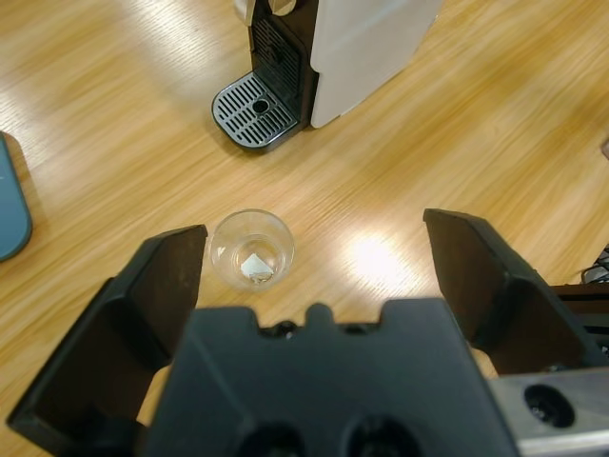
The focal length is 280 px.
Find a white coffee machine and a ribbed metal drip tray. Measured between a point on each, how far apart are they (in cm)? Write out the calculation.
White coffee machine: at (322, 52), depth ≈ 23.5 cm
Ribbed metal drip tray: at (248, 111), depth ≈ 32.5 cm
Gap in the image plane ≈ 8.1 cm
Depth gap = 32.5 - 23.5 = 9.0 cm
Total distance = √(gap in the image plane² + depth gap²) = √(8.1² + 9.0²) = 12.1 cm
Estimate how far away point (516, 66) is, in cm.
42.7
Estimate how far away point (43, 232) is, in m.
0.29
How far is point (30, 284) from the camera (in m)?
0.28
